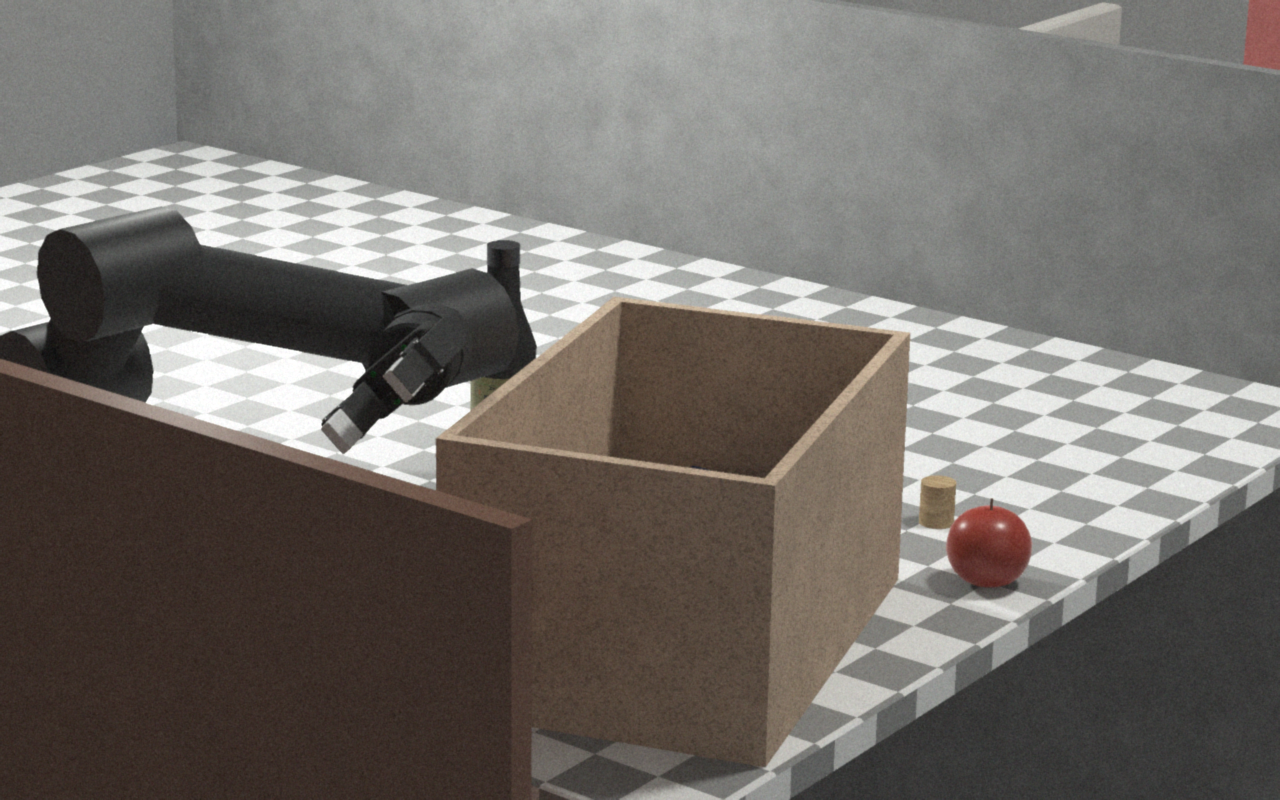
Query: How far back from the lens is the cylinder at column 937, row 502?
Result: ~2.53 meters
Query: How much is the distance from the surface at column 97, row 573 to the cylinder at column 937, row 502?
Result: ~0.84 meters
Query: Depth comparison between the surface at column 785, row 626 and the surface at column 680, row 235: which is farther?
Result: the surface at column 680, row 235
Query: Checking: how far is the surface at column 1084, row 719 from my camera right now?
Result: ~3.17 meters
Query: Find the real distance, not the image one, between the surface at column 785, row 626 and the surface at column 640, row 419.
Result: ~0.40 meters
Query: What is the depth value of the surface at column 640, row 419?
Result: ~2.45 meters
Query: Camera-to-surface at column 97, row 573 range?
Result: ~2.00 meters
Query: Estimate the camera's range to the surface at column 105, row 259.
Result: ~2.29 meters
